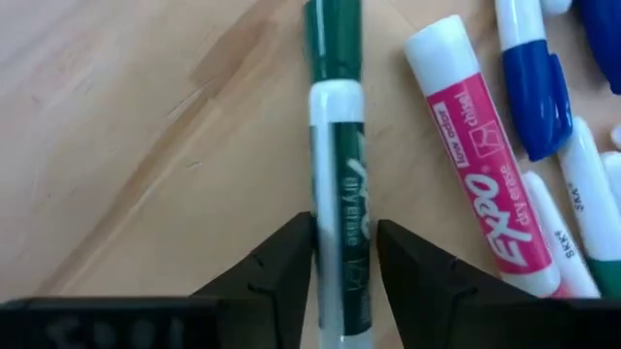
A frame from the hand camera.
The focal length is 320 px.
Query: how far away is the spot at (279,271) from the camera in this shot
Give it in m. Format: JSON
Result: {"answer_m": 0.069}
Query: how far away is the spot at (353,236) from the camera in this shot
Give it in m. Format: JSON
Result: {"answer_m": 0.095}
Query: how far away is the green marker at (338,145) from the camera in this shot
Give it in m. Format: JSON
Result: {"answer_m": 0.092}
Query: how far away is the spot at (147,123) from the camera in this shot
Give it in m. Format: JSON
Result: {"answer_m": 0.094}
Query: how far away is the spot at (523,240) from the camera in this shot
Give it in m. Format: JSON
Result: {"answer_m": 0.097}
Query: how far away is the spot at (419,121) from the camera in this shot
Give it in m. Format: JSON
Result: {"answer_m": 0.107}
